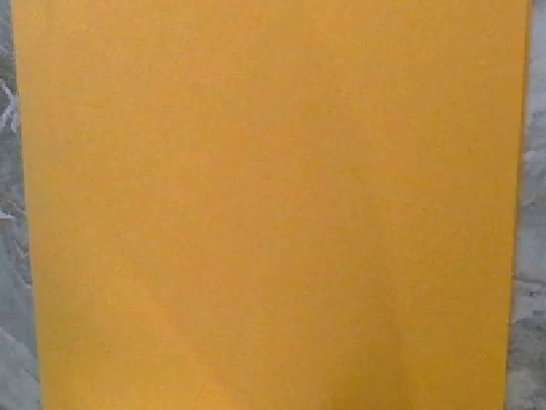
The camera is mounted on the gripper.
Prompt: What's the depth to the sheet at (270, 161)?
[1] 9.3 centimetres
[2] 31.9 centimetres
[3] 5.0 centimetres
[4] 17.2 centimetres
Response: 1

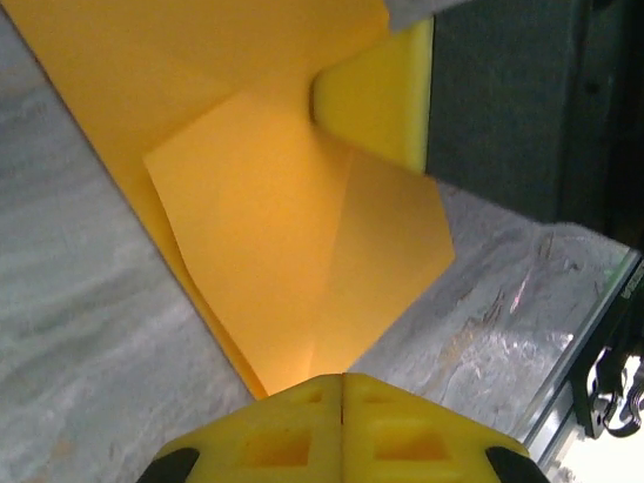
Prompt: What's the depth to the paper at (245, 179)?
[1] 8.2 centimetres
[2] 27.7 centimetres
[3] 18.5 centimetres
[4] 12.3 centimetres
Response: 4

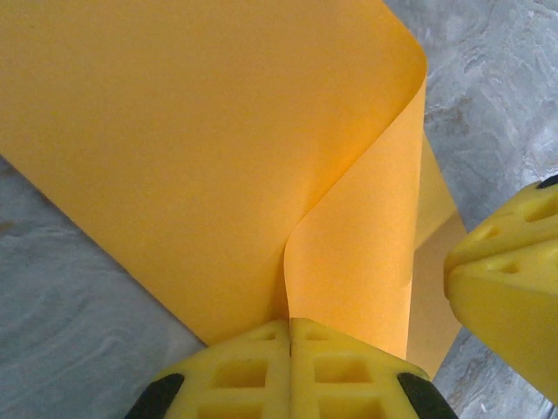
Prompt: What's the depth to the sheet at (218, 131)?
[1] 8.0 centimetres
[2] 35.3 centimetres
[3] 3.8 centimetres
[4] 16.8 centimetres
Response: 1

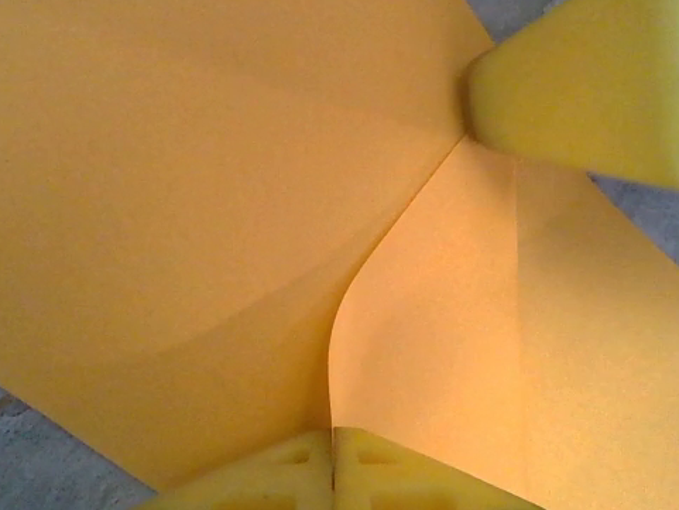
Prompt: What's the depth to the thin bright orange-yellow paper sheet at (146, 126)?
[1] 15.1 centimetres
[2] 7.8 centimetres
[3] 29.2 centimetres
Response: 2

